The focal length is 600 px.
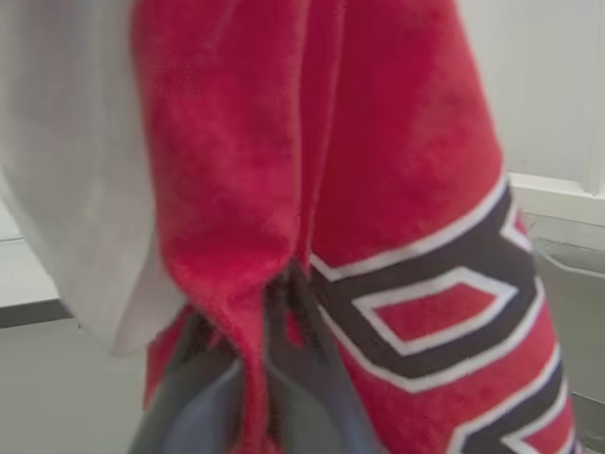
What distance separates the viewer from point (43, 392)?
0.838 meters

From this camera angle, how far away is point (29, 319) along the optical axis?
3.346 ft

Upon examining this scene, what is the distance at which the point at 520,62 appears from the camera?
38.30 inches

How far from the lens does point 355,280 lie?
93 millimetres

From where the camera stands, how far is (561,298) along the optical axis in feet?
2.802

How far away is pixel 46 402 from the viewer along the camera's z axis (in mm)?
823

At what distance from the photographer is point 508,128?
102.4 centimetres
